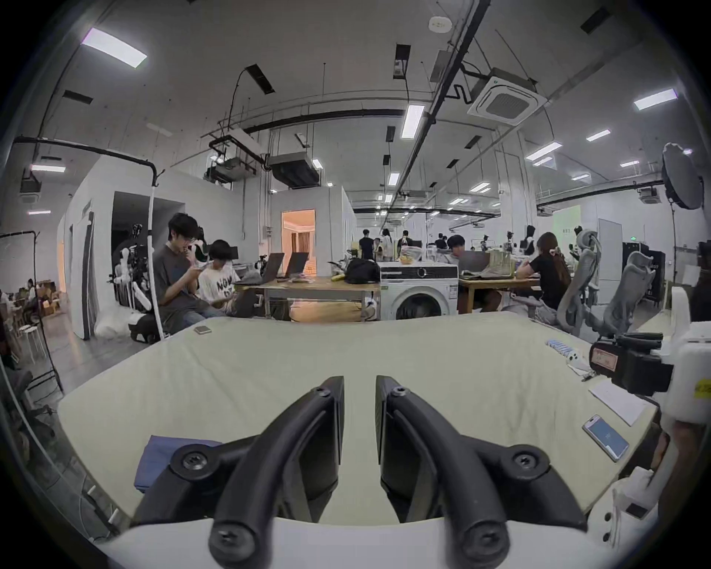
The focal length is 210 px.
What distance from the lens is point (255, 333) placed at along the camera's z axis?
935 mm

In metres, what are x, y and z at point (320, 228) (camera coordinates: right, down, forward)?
(-1.107, -1.765, 6.283)

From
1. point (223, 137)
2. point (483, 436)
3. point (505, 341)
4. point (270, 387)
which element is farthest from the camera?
point (223, 137)

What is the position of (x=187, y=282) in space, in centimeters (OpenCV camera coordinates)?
(-122.1, -2.3, 121.7)

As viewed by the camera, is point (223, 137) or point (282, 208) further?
point (282, 208)

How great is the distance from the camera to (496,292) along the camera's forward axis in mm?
1773

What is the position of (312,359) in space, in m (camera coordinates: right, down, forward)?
(-0.156, 0.264, 0.714)

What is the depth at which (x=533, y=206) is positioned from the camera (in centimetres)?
465.0

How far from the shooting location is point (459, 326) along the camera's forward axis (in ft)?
3.247

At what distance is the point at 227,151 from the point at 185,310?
5252mm

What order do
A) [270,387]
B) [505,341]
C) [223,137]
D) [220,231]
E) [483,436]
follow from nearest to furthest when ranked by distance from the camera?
[483,436] → [270,387] → [505,341] → [223,137] → [220,231]

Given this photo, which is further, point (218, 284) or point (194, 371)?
point (218, 284)

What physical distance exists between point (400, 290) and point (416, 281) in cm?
13.3

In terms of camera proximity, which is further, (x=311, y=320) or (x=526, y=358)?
(x=311, y=320)

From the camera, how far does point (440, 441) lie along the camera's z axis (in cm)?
5.9

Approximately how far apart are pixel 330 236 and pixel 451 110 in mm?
5404

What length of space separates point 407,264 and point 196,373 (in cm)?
139.1

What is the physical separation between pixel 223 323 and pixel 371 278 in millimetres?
989

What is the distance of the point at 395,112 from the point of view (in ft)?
10.206

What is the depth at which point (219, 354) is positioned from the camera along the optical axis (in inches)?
26.79

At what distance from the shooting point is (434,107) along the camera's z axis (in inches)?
109.36

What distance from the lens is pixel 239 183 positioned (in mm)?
5331

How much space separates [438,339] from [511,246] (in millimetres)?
5068
